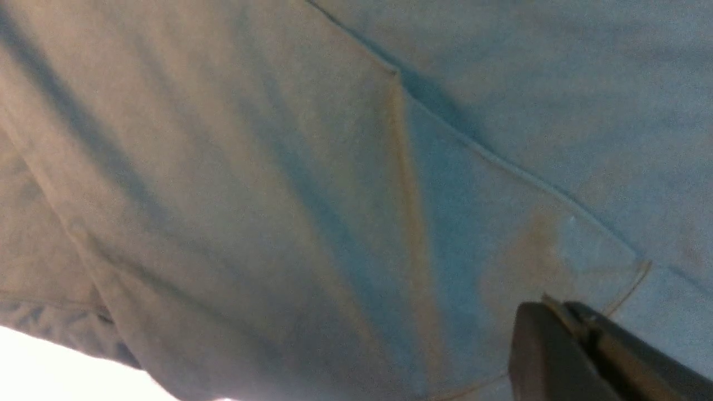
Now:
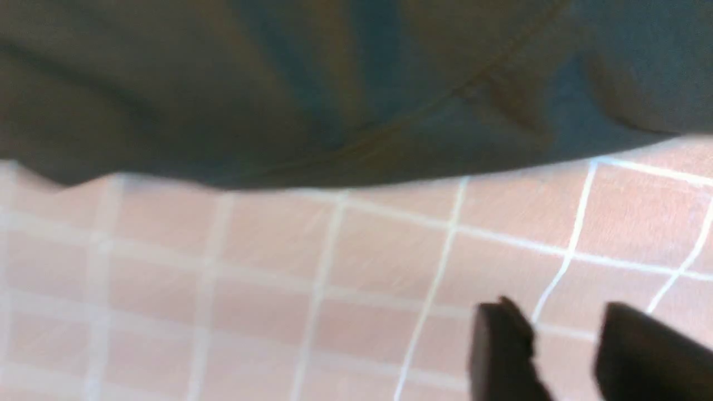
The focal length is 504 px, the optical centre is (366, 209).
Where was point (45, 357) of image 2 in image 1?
out of view
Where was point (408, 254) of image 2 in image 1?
out of view
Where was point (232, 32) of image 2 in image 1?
[357, 289]
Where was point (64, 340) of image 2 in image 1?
out of view
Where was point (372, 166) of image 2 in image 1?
out of view
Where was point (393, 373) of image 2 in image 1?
out of view
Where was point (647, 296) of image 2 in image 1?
out of view
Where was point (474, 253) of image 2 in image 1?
out of view
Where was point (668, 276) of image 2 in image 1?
out of view
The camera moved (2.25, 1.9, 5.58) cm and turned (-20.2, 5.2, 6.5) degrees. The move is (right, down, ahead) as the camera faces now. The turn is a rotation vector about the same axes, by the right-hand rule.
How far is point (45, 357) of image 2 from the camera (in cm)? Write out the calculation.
Same point in image 1: out of view, so can't triangulate
Estimated depth ≈ 23.2 cm
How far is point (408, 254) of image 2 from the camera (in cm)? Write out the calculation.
Same point in image 1: out of view, so can't triangulate
Estimated depth ≈ 21.1 cm
